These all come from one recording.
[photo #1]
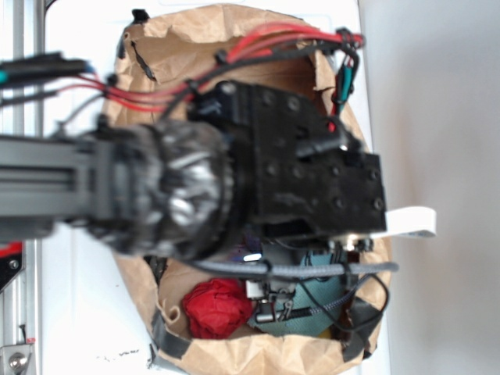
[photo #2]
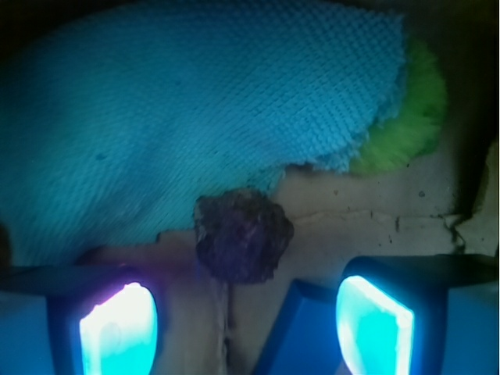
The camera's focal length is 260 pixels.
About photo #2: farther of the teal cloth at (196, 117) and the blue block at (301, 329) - The blue block.
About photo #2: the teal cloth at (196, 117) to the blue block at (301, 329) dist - 8.6 centimetres.
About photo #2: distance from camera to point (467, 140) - 9.9 centimetres.
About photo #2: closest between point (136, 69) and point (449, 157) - Point (136, 69).
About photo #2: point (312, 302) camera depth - 9.6 centimetres.
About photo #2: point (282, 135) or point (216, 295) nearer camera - Point (282, 135).
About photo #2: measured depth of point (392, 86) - 5.4 centimetres.
